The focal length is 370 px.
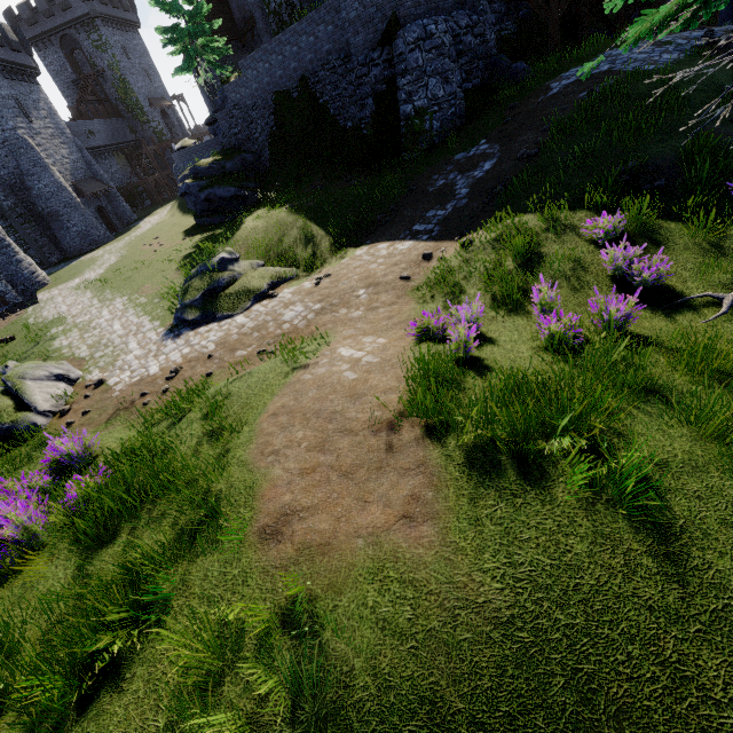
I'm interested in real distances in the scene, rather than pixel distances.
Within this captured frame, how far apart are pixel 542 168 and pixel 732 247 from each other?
16.5ft

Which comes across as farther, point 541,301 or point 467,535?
point 541,301

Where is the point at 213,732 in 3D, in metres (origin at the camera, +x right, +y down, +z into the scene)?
(-1.13, 2.70, 2.71)

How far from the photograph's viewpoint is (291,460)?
4594 millimetres

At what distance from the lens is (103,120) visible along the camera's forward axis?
4475cm

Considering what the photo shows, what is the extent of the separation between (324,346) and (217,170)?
24333 mm

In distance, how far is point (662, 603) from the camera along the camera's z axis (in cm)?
260

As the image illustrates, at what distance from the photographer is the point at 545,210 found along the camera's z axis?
7742 millimetres

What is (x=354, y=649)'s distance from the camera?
288 cm

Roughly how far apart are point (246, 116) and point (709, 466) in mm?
29649

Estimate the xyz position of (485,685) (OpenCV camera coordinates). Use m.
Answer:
(0.85, 2.28, 2.62)

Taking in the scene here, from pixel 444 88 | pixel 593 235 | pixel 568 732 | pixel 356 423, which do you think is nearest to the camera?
pixel 568 732

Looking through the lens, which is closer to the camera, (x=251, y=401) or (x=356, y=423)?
(x=356, y=423)

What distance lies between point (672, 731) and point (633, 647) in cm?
41

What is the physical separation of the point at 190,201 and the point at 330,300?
77.6 ft

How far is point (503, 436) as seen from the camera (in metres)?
3.76

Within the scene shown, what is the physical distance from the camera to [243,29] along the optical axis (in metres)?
30.5

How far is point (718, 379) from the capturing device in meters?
4.00

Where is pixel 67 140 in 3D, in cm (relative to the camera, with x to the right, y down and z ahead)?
(-2914, -2201, 3566)

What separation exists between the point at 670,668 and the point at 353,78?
20.9 meters

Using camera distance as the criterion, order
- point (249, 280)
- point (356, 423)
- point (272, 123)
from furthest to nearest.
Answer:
point (272, 123)
point (249, 280)
point (356, 423)

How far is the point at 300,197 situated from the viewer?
1767 centimetres

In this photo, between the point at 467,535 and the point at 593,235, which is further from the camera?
the point at 593,235
